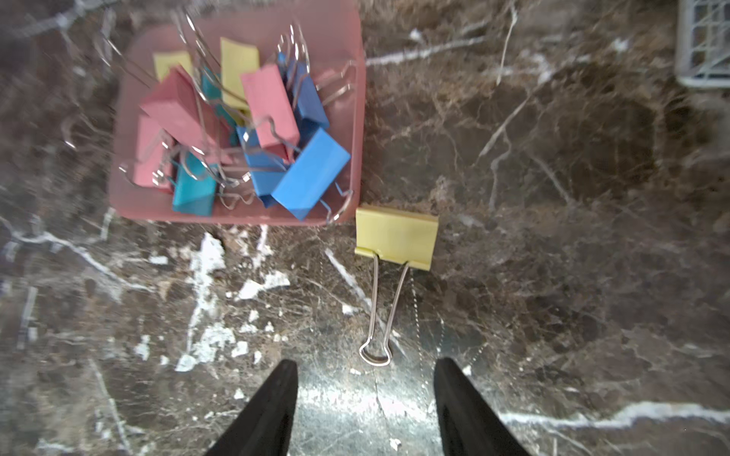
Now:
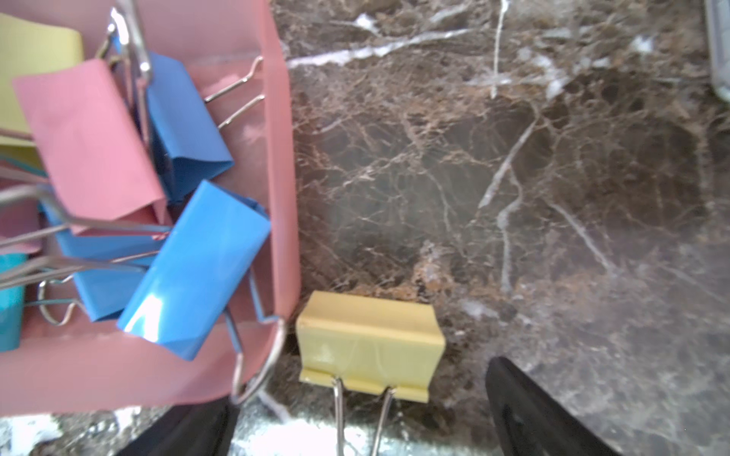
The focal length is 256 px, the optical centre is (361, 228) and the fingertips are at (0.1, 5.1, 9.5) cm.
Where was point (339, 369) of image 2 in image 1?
[378, 248]
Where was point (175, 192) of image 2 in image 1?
[301, 136]
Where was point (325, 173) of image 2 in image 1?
[380, 130]
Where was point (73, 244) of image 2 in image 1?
[251, 158]
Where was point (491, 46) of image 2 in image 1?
[501, 48]
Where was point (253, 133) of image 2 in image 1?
[340, 106]
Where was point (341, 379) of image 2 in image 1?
[378, 253]
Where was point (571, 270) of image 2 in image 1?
[540, 201]
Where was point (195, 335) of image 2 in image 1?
[306, 207]
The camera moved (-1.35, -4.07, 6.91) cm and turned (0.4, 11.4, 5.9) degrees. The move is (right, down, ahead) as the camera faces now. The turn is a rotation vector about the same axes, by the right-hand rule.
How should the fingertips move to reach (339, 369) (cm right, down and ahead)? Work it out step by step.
Same point in image 1: (378, 248)
Lens distortion: small
Corrected for the turn = (378, 248) rotated by (-0.4, -11.4, -5.9) degrees = (329, 251)
Shift in y = 251 - 369 = -118 px
Pixels from centre = 251 - 228 = 23 px
Depth = (focal length * move down - pixels from centre * move ahead) / shift = (256 * (-4.07) - 23 * 6.91) / (-118) = (-1041.92 - 158.93) / (-118) = -1200.85 / (-118) = 10.2 cm
Right of the camera: about -0.9 cm
Down from the camera: about 5.3 cm
Offset = (right, down, depth) - fingertips = (-0.9, 5.3, 10.2) - (0.1, 5.1, 9.5) = (-1.0, 0.2, 0.7) cm
Between the fingers? maybe
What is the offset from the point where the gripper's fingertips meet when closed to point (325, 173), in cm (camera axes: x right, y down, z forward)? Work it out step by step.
Same point in image 1: (380, 130)
Lens distortion: small, but non-square pixels can throw off triangulation
Depth by eye: about 11.5 cm
Right of the camera: about -1.6 cm
Down from the camera: about -2.3 cm
Offset = (right, down, depth) - fingertips = (-1.6, -2.3, 11.5) - (0.1, 5.1, 9.5) = (-1.7, -7.4, 2.0) cm
Between the fingers? no
